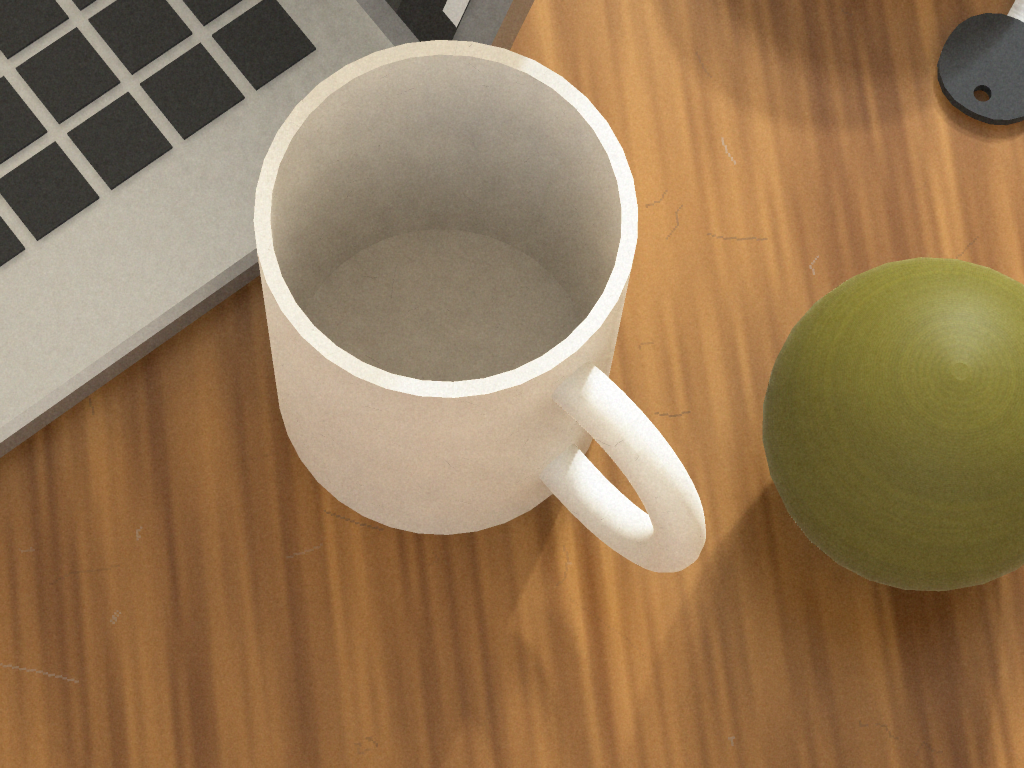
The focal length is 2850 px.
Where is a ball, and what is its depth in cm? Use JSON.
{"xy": [906, 424], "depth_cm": 53.9}
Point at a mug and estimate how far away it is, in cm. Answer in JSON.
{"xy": [461, 277], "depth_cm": 60.8}
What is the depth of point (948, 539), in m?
0.545
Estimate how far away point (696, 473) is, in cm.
60.1
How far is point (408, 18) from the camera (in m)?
0.606
